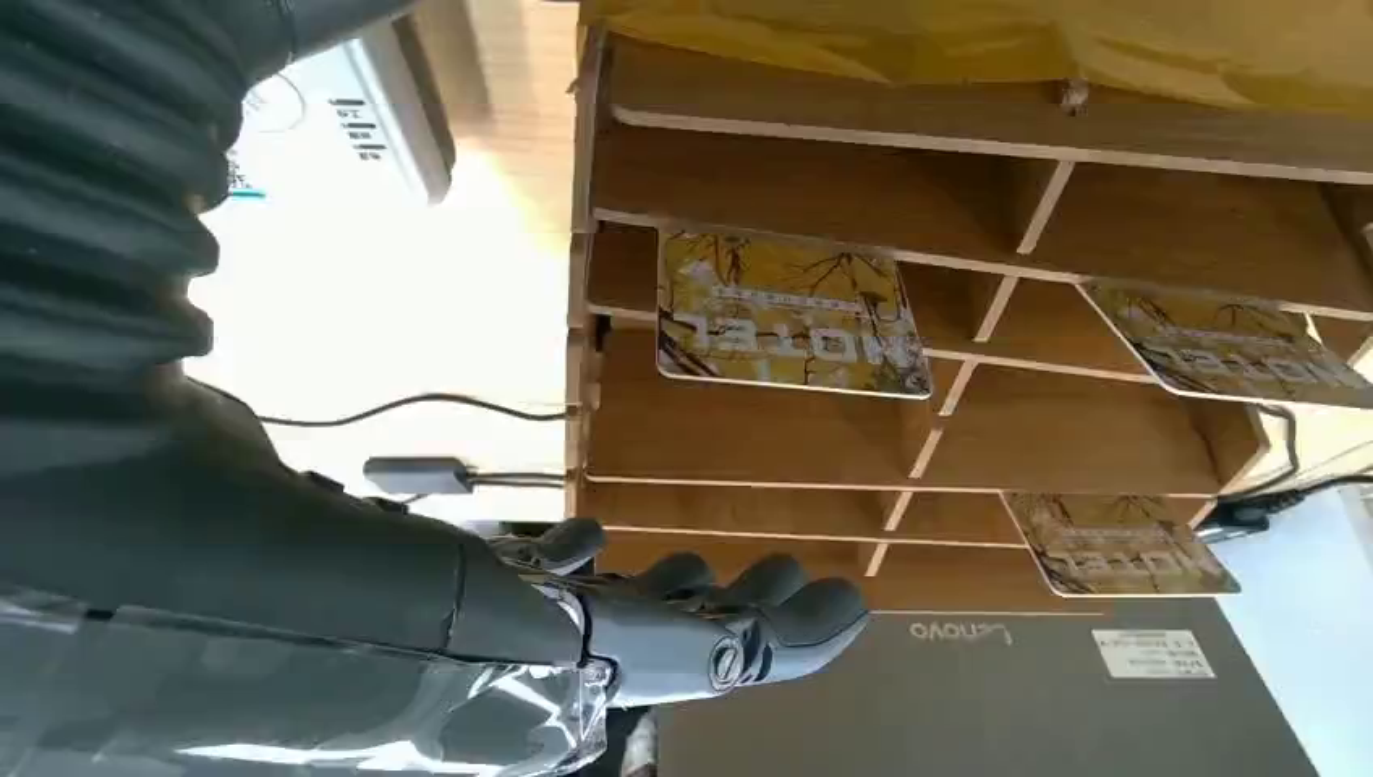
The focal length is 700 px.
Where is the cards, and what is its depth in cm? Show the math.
Pixel: (792, 309)
Edges: (657, 300), (914, 322)
Size in the image = sqrt((914 - 657)**2 + (322 - 300)**2) = 258 px
Actual size ~ 5.3 cm
Distance = focal length * actual size / size in the image = 700 * 5.3 / 258 = 14.4 cm
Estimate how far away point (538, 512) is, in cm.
66.2
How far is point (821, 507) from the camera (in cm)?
22.8
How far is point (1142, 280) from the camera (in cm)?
16.2
